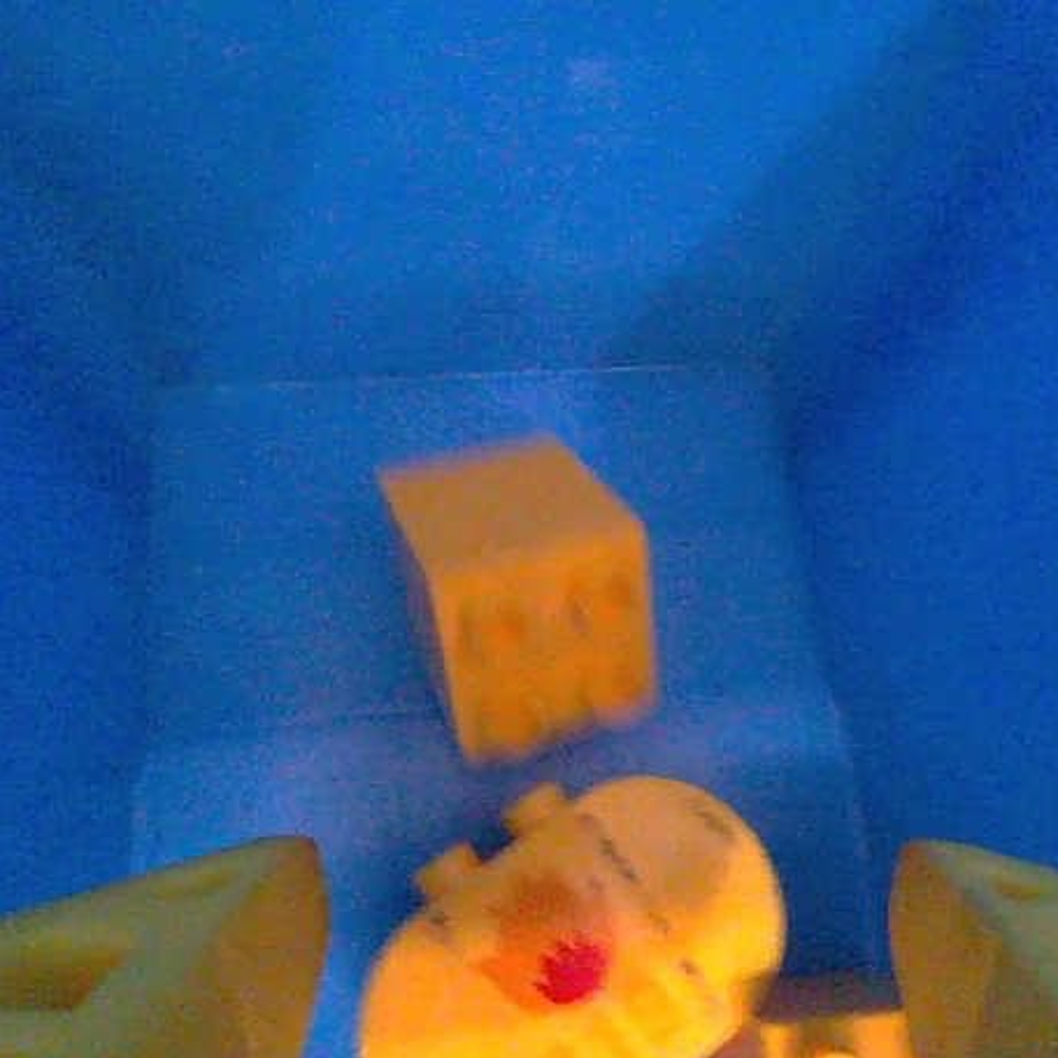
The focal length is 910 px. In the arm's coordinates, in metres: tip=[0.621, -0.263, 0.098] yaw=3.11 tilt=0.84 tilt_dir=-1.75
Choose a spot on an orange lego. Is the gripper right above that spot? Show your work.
Orange lego: pixel (570, 975)
Going straight down, the gripper lands at: (564, 890)
Error right in the picture ≈ 0.001 m
Error up in the picture ≈ -0.011 m
Picture right, in the arm's axes = (cos(yaw), sin(yaw)) = (cos(3.11), sin(3.11)) = (-1.000, 0.032)
Picture up, in the arm's axes = (-sin(yaw), cos(yaw)) = (-0.032, -1.000)
Move = error right × picture right + error up × picture up = 0.001 × (-1.000, 0.032) + (-0.011) × (-0.032, -1.000) = (-0.001, 0.011) m
Goal = tip + move = (0.621, -0.263) + (-0.001, 0.011) = (0.620, -0.252) m
Distance to move = √((-0.001)² + 0.011²) = 0.011 m
Lined up (within 0.02 m)? 0.011 < 0.02, so yes
